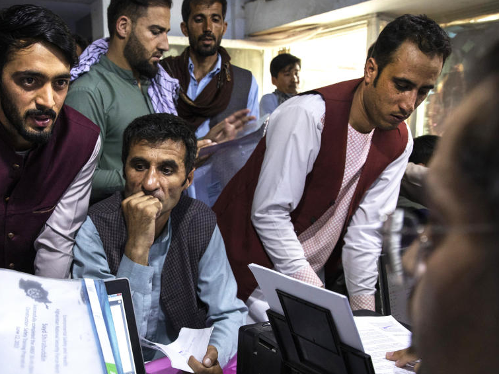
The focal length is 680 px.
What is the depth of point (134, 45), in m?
2.152
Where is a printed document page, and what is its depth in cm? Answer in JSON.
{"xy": [34, 345], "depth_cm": 87.0}
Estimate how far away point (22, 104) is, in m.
1.589
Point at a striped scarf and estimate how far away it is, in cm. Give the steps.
Location: (157, 84)
Edges: (81, 53), (175, 98)
Size in pixels = √((175 - 81)² + (98 - 53)²) = 104 px
Actual size ≈ 34.4 cm
Distance from the camera = focal length × actual size / size in pixels = 680 × 34.4 / 104 = 224.9 cm
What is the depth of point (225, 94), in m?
2.615
